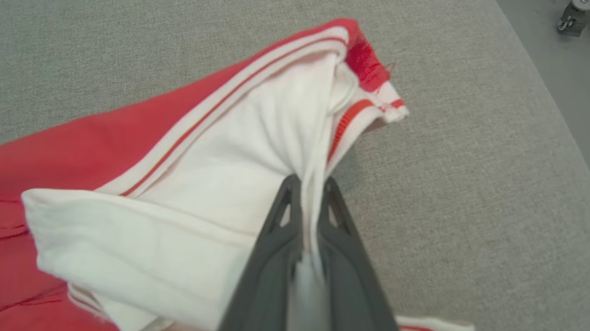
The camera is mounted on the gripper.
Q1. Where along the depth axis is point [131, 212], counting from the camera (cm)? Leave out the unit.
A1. 14.2

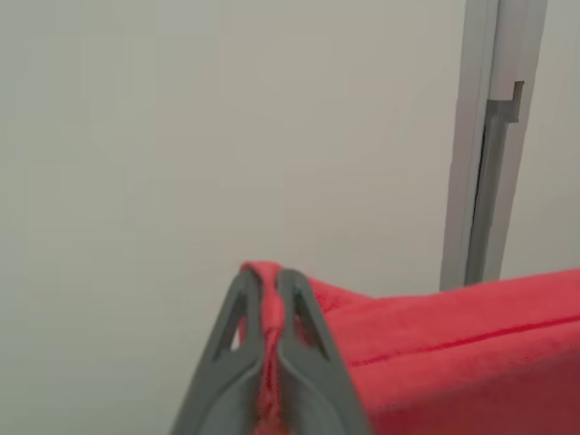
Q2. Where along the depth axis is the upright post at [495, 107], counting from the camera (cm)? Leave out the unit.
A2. 41.6

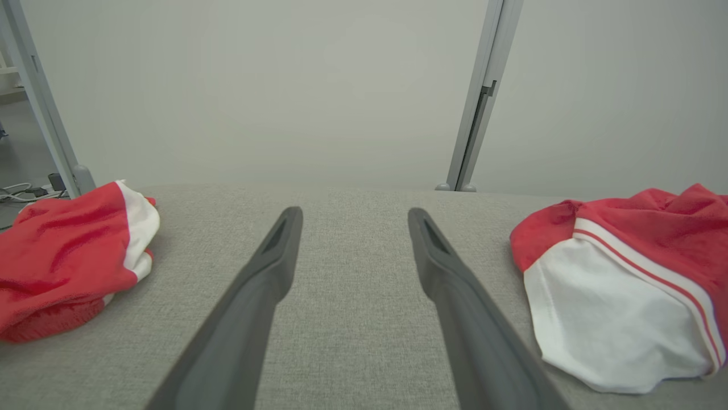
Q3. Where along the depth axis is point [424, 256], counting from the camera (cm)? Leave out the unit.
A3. 8.2

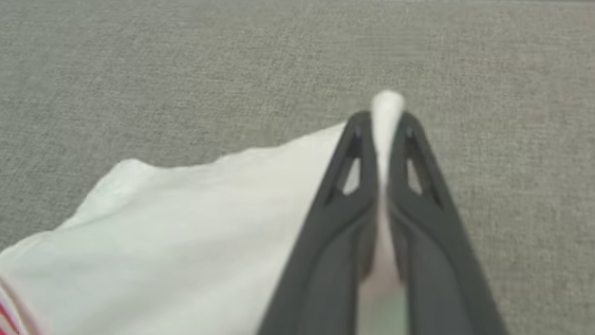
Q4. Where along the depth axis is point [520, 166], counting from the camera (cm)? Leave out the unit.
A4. 18.4

